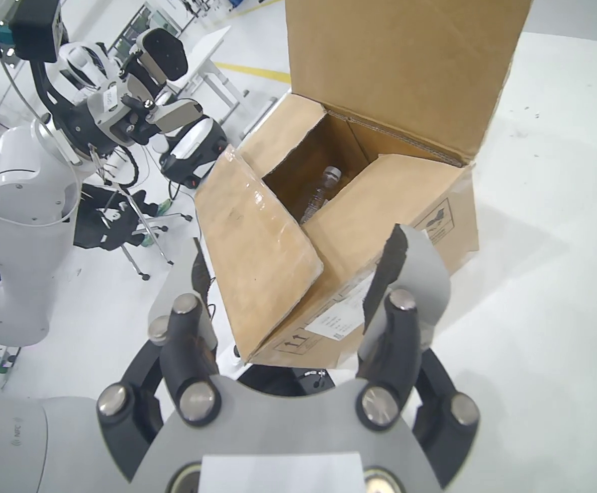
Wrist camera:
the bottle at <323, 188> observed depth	397 mm.
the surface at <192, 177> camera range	2185 mm.
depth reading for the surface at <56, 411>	323 mm.
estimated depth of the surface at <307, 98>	337 mm.
